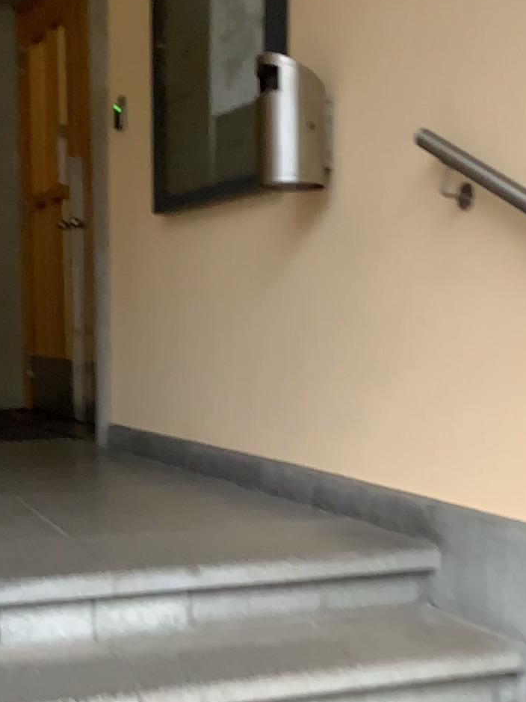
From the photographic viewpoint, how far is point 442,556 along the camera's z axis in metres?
2.57

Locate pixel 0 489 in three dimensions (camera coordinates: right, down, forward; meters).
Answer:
(-0.78, 0.41, 3.53)

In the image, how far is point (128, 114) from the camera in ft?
15.8

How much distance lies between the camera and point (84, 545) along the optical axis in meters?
2.68

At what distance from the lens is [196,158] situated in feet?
13.3

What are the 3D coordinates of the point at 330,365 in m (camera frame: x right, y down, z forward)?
(0.18, 0.04, 3.15)

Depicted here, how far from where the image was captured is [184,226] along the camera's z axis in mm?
4206

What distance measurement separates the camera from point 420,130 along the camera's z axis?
276 cm

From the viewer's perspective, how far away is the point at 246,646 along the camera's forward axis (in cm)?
231

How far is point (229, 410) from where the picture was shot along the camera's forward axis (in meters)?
3.77

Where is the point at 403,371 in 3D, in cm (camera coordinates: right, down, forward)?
(33, 5, 282)

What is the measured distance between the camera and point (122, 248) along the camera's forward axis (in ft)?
15.9
